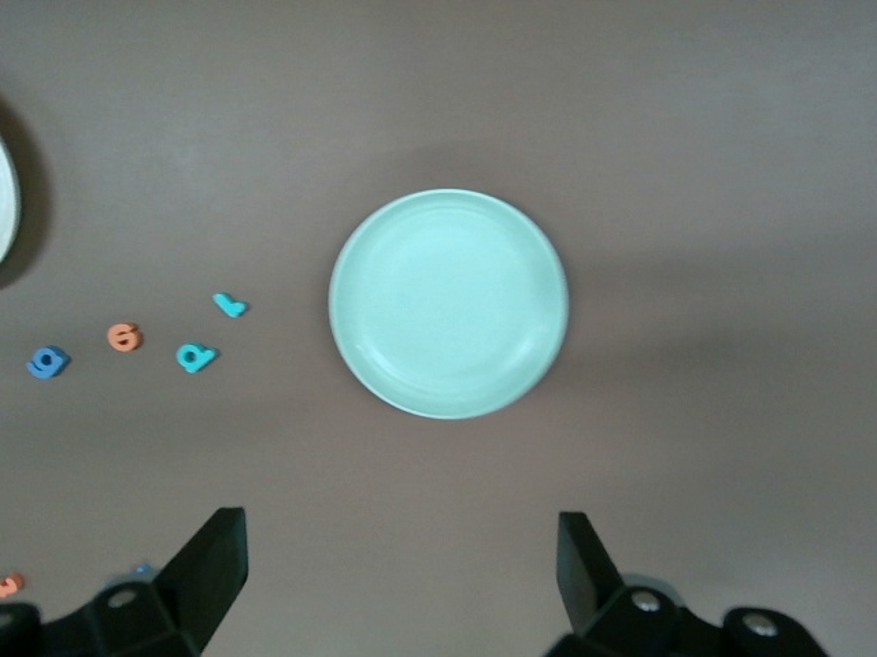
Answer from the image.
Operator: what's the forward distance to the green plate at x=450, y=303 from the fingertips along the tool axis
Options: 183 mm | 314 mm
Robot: 314 mm
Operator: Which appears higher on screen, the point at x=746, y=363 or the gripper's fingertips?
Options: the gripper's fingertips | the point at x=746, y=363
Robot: the point at x=746, y=363
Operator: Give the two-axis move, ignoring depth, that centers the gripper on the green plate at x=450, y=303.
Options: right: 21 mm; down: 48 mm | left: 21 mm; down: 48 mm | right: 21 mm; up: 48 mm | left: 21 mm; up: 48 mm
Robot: right: 21 mm; up: 48 mm
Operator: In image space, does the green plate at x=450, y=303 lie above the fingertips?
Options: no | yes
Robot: yes
